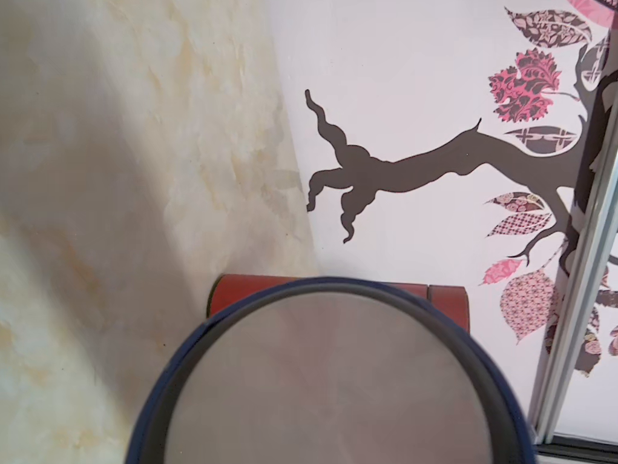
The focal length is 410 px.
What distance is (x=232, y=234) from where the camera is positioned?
0.404 meters

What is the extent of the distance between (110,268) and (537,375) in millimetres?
800

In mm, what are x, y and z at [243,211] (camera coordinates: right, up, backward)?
(-67, 20, -427)

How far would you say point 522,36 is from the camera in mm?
454

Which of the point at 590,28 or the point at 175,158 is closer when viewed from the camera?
the point at 175,158

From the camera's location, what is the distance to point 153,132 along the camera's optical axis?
0.294 meters

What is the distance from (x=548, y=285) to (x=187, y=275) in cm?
57.8

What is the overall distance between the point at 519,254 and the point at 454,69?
29.6 centimetres

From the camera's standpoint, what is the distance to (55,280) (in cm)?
22.1

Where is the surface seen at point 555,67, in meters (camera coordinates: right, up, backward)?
(0.288, 0.179, -0.463)

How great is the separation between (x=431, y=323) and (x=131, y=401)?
256 mm

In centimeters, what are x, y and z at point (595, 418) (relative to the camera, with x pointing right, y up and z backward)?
(56.7, -34.5, -78.4)

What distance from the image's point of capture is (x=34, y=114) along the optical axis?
0.684 ft

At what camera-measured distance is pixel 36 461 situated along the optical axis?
212mm

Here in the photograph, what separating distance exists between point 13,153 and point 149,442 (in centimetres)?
18.3

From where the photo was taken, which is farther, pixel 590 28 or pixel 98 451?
pixel 590 28

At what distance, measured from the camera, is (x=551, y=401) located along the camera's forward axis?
75.5cm

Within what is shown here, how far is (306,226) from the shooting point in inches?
24.41

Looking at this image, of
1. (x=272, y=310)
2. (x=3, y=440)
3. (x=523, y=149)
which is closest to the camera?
(x=272, y=310)

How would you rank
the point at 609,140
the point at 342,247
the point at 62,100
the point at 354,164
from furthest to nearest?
the point at 342,247 > the point at 354,164 > the point at 609,140 > the point at 62,100

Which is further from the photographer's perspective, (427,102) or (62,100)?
(427,102)

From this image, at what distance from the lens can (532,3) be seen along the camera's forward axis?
1.425ft

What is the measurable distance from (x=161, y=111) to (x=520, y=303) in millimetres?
633
